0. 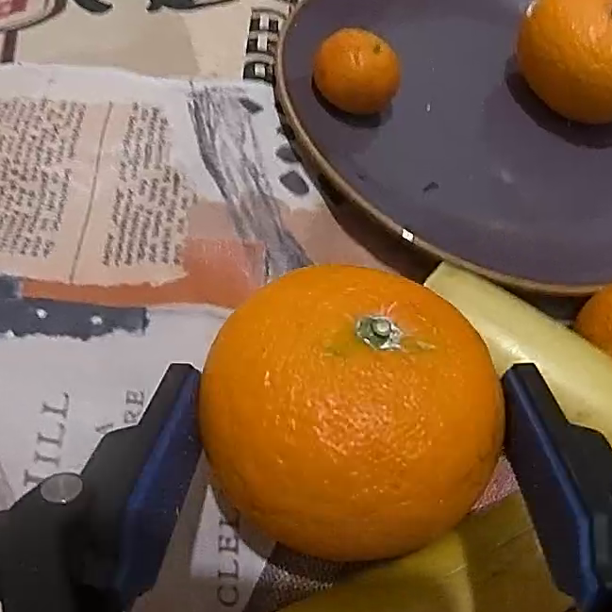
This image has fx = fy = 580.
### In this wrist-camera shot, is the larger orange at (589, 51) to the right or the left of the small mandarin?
Right

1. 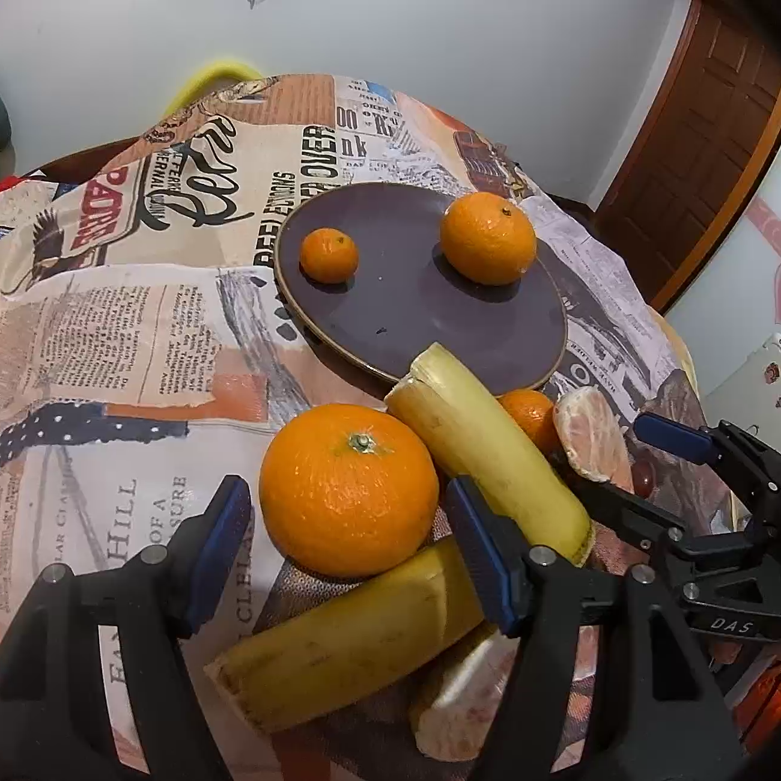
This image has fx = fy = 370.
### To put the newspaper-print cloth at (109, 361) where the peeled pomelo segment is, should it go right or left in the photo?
Right

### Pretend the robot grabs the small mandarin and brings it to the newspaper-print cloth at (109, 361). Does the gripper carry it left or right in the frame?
Left

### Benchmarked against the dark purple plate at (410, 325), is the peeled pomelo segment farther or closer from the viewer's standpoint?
Closer

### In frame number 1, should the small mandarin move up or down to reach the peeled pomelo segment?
Down

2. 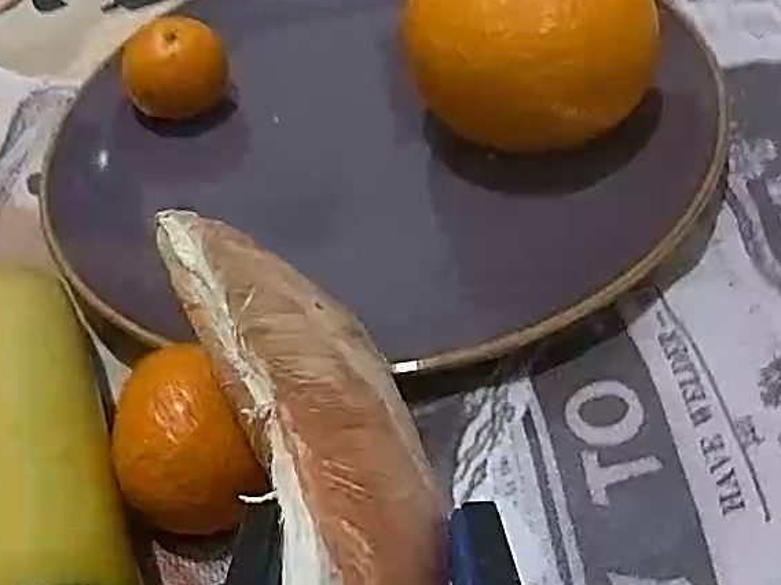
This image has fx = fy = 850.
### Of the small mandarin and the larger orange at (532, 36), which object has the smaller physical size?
The small mandarin

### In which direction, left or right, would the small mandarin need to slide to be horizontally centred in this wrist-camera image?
Right

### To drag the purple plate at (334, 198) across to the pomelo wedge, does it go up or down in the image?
Down

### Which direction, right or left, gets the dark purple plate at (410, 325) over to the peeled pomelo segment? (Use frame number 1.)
Right

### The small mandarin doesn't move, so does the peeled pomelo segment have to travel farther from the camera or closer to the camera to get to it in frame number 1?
Farther

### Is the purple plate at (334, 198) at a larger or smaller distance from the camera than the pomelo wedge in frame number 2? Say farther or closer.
Farther

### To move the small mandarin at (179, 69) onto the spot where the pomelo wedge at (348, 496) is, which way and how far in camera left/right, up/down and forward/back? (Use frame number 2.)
Right: 5.3 cm, then down: 9.9 cm, then back: 13.7 cm

